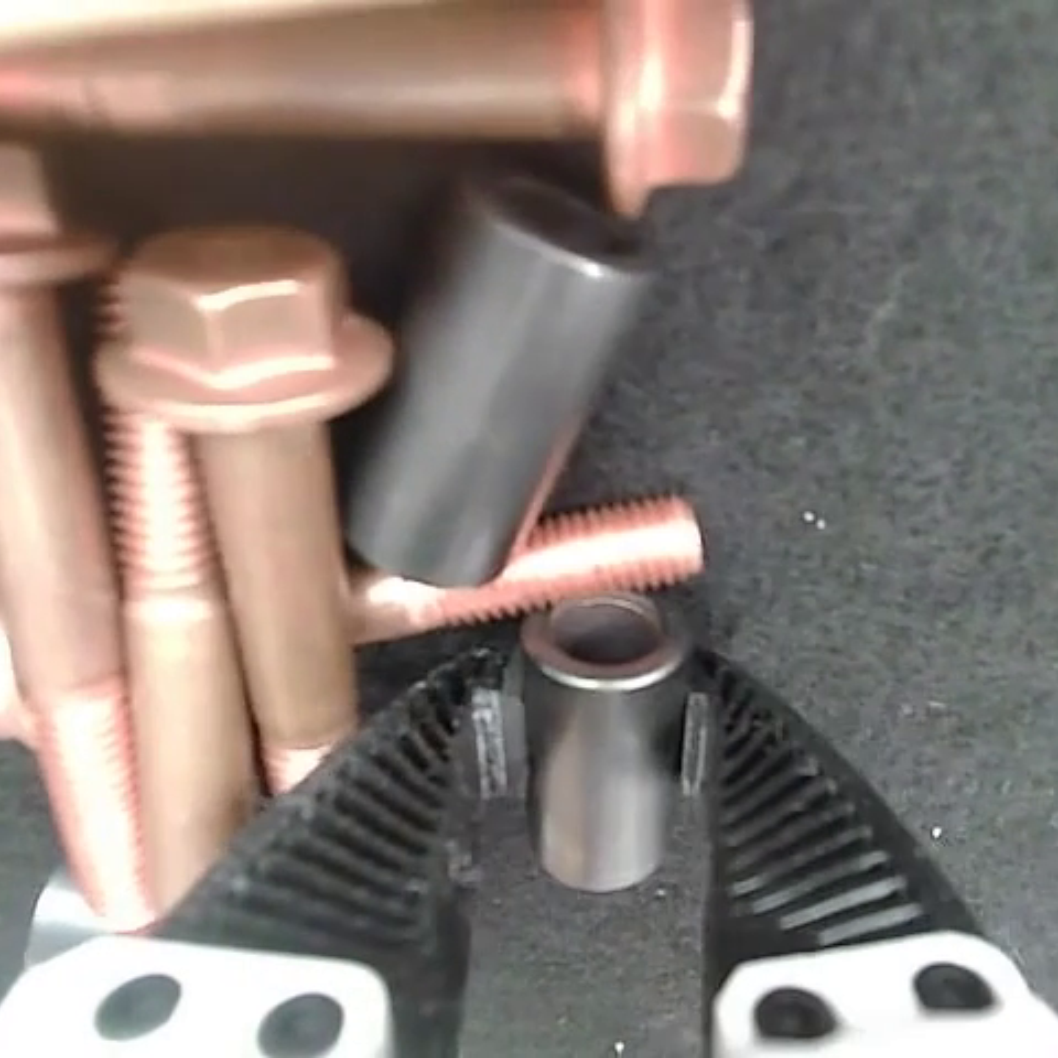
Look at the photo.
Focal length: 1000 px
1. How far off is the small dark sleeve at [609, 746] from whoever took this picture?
~11.9 centimeters
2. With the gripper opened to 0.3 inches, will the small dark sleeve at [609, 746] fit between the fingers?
no
